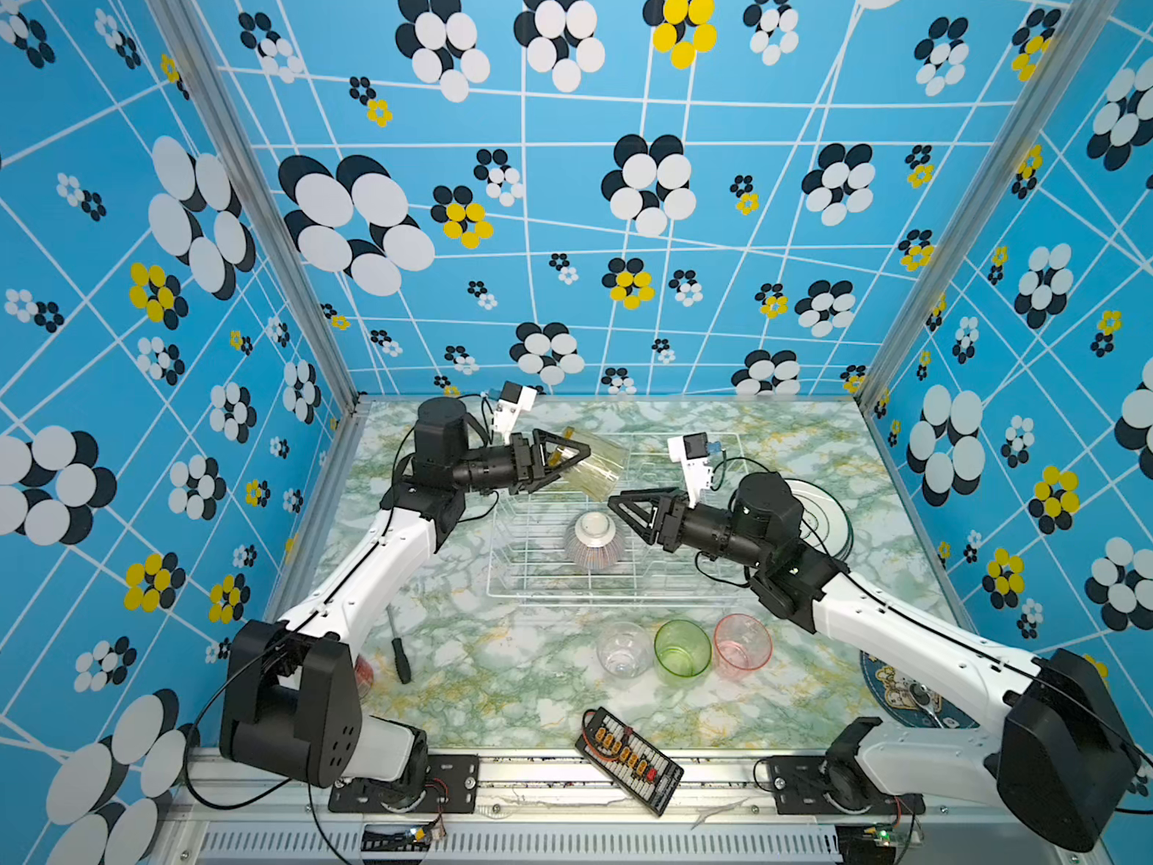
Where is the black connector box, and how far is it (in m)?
(643, 772), 0.747 m
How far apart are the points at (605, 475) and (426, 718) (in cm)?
46.5
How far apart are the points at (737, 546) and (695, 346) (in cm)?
63.6
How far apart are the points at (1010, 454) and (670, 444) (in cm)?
60.3
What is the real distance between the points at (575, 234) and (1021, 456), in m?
0.810
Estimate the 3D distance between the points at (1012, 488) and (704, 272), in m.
0.624
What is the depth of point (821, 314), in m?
1.097
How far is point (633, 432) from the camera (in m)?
1.169
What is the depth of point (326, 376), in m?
1.180
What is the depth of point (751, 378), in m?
1.228
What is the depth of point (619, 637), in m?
0.841
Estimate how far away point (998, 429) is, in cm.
88.0
